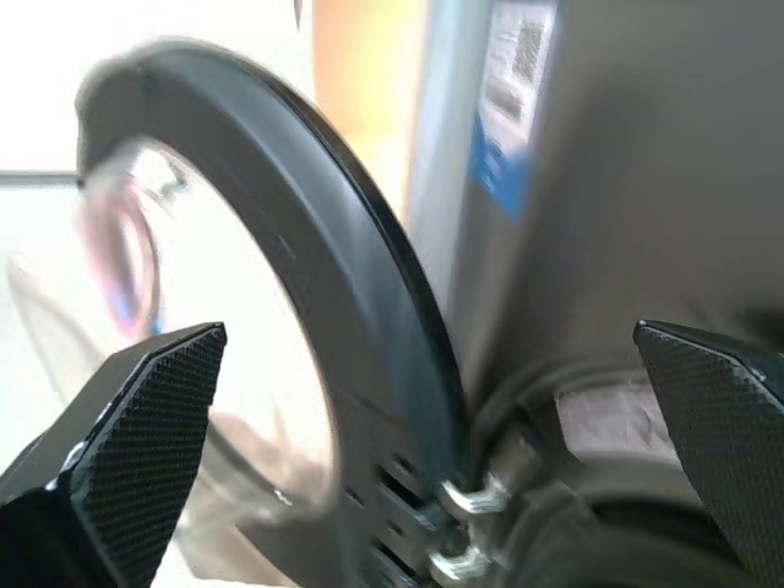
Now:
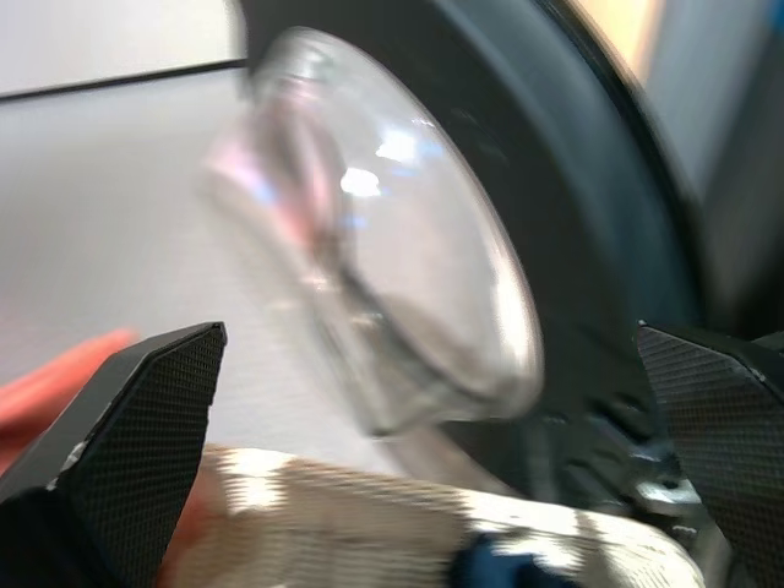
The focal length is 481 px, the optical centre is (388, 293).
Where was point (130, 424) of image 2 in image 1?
on the gripper
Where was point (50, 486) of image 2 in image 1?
on the gripper
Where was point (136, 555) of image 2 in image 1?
on the gripper
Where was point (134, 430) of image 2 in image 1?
on the gripper
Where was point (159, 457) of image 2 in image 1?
on the gripper
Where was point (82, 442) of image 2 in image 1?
on the gripper
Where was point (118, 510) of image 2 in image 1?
on the gripper
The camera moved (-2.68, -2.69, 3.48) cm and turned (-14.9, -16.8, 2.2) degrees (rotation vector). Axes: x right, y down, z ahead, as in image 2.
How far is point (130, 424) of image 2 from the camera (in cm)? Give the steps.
In image 1: it moves with the camera, so can't triangulate
Estimated depth ≈ 7.0 cm
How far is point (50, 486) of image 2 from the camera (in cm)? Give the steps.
In image 1: it moves with the camera, so can't triangulate
Estimated depth ≈ 5.4 cm
